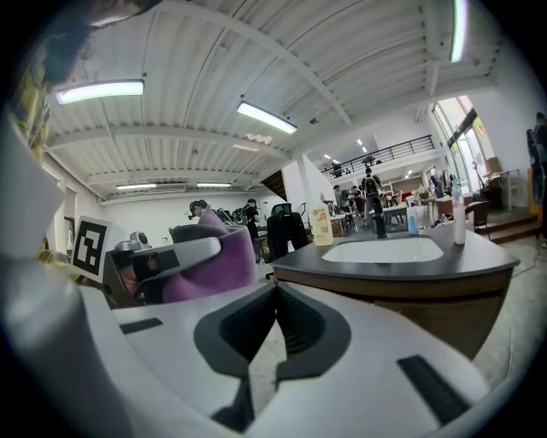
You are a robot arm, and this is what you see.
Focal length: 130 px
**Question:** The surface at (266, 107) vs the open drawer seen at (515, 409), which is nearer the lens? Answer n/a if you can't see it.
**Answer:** n/a

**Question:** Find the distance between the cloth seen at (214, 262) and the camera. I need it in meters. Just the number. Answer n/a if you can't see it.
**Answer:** 0.16

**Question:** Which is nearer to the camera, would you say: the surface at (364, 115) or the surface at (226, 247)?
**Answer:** surface at (226, 247)

